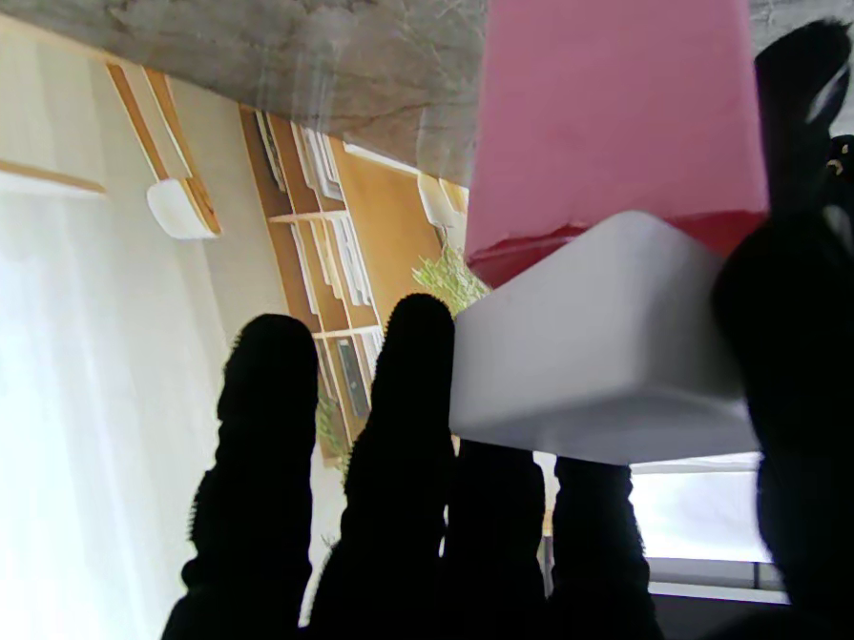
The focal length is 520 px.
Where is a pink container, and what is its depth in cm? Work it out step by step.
Position in the image: (620, 96)
Edges: (479, 143), (760, 143)
Span in pixels = 760 - 479 = 281 px
Real span ≈ 5.8 cm
Depth = focal length * real span / span in pixels = 520 * 5.8 / 281 = 10.7 cm
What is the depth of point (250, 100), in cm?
47.1
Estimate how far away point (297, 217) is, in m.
0.49
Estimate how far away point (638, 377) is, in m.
0.07
